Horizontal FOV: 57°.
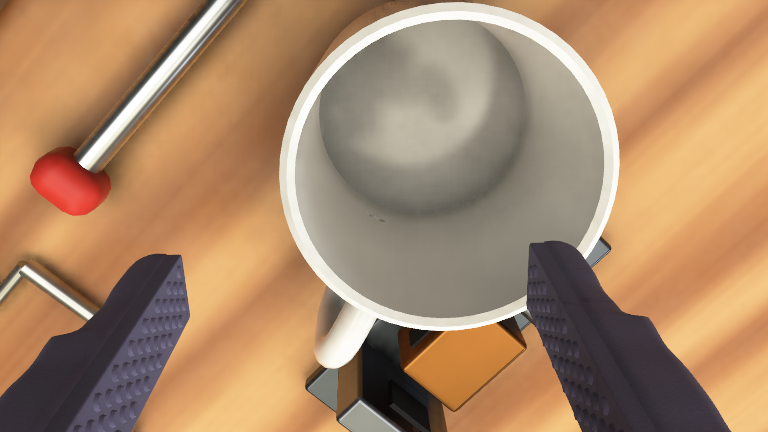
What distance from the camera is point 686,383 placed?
108mm

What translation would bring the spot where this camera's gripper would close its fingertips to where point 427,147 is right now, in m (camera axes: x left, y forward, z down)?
(-0.023, 0.101, -0.042)

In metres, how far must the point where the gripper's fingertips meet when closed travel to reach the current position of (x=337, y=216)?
0.066

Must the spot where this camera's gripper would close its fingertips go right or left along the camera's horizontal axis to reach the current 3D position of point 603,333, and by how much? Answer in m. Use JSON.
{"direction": "right", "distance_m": 0.045}

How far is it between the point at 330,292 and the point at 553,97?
0.105 m

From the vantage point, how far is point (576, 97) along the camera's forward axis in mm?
192

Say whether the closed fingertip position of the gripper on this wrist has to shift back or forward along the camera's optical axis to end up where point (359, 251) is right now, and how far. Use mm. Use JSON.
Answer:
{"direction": "forward", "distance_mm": 55}

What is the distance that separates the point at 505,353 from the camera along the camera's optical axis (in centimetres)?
26.3

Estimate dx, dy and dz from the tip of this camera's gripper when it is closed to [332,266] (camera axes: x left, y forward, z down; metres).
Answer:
(0.008, 0.028, -0.001)

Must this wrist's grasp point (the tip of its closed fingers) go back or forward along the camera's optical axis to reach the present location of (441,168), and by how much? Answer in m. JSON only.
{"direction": "forward", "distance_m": 0.104}

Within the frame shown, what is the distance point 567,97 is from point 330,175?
0.092 metres

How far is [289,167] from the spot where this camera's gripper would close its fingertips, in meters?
0.036

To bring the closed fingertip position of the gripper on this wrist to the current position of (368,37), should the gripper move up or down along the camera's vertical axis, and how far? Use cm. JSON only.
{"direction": "up", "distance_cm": 5.9}

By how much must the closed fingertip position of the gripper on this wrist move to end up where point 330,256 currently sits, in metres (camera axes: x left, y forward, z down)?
(0.009, 0.032, -0.004)

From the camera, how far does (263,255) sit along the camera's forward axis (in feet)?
0.944

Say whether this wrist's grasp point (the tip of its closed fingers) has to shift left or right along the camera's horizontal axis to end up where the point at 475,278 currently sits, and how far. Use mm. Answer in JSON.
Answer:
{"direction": "right", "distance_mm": 35}

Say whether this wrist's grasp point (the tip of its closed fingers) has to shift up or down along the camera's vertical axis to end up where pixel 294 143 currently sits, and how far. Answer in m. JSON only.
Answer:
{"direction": "up", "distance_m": 0.034}

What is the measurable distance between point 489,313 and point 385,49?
0.358ft

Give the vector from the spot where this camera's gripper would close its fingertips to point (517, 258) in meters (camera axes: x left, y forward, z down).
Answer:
(-0.048, 0.050, -0.002)

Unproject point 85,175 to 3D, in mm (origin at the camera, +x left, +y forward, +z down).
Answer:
(107, 252, -15)
